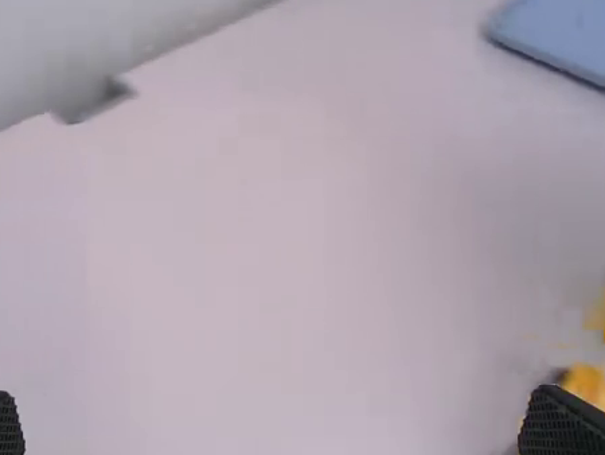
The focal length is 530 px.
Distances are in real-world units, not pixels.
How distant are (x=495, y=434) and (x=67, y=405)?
0.214 m

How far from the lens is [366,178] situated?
385mm

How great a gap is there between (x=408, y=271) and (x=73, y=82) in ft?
1.016

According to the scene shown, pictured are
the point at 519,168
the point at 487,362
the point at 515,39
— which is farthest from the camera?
the point at 515,39

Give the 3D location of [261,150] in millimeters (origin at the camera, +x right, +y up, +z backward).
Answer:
(-31, 58, -392)

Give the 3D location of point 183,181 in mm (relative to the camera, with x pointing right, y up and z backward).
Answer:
(-83, 32, -360)

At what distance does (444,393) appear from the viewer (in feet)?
0.923

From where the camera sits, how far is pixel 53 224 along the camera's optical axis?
32.1 centimetres

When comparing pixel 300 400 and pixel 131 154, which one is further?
pixel 131 154

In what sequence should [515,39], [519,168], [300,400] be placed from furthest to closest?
[515,39]
[519,168]
[300,400]

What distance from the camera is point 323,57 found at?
48.8cm

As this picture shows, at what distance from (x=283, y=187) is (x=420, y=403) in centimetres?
16.8

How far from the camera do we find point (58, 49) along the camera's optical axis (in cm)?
39.7

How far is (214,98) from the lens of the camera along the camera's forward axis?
428 mm

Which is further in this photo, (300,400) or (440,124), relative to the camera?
(440,124)

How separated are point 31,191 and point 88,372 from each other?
0.467 ft

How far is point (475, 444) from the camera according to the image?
0.265m

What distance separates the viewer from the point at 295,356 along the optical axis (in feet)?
0.930

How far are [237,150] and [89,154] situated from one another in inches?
4.19

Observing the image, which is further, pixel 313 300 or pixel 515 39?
pixel 515 39

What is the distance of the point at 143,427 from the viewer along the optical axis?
247mm

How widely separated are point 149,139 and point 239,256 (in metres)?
0.129

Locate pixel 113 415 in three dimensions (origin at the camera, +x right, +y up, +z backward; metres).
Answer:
(-0.092, -0.091, -0.249)
